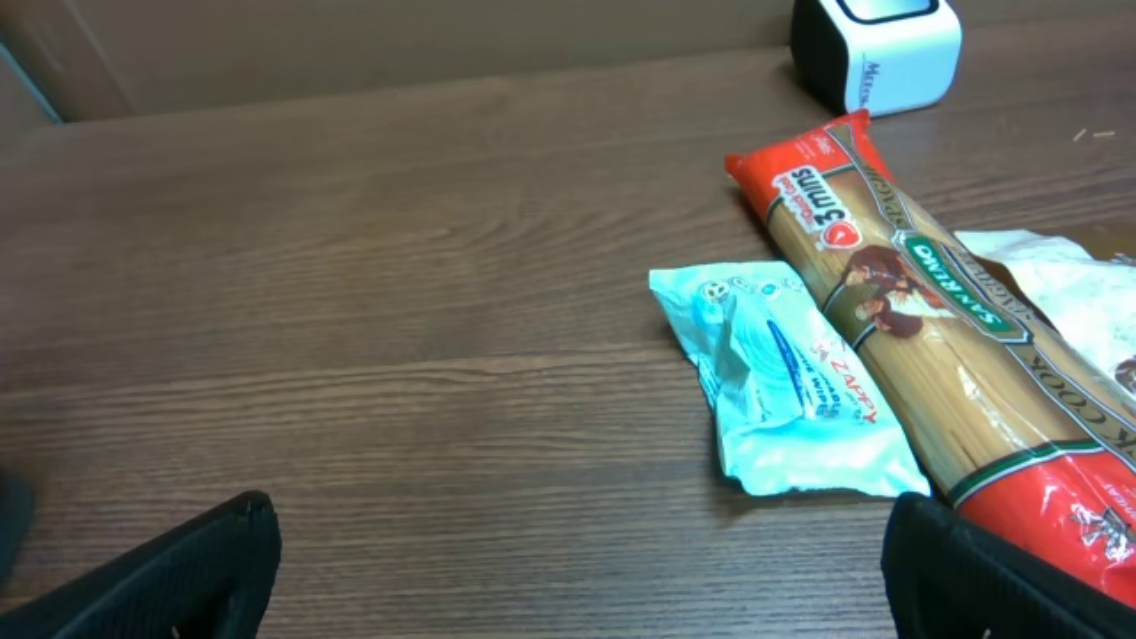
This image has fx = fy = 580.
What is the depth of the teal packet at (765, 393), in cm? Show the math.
True size ≈ 6.8 cm
Opposite edges: (715, 417), (855, 351)
Size in the image = √((855 - 715)² + (417 - 351)²) = 155 px
Depth = focal length × true size / size in the image = 580 × 6.8 / 155 = 25.4 cm
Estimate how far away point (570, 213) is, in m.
0.398
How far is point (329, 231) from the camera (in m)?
0.411
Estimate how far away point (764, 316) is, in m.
0.262
